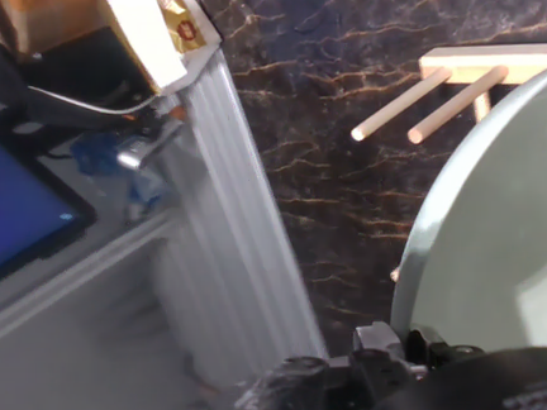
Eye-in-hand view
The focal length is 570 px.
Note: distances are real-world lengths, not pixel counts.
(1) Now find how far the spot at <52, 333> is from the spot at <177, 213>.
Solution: about 49.6 cm
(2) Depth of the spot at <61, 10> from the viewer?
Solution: about 59.2 cm
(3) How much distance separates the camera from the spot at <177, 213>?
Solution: about 83.0 cm
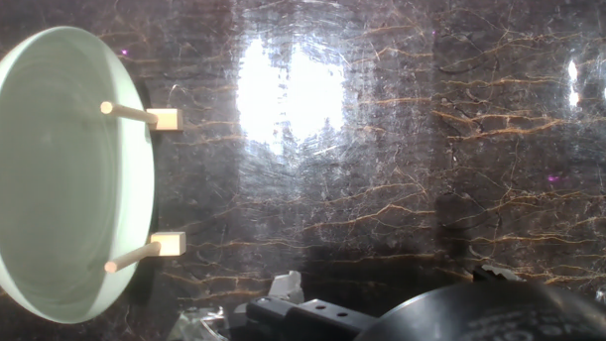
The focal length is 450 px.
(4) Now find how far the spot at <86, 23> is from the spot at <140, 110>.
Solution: about 12.6 cm
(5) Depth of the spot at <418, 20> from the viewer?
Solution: about 41.6 cm
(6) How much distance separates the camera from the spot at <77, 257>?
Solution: about 33.6 cm
